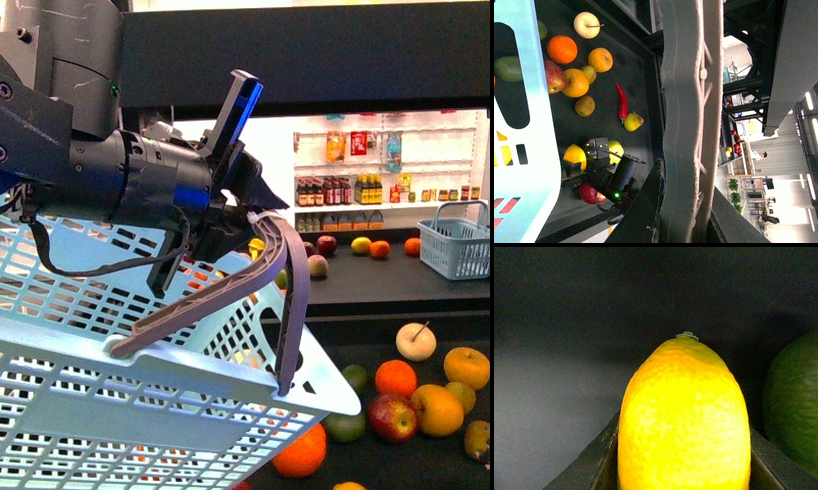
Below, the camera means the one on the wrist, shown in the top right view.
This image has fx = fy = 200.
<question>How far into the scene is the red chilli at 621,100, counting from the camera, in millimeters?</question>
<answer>791</answer>
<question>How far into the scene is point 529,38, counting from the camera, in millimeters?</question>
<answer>208</answer>
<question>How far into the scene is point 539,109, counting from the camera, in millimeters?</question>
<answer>226</answer>
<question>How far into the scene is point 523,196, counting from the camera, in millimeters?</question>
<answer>221</answer>
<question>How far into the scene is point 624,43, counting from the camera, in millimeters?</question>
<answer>875</answer>
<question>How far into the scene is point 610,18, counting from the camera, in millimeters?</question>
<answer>741</answer>
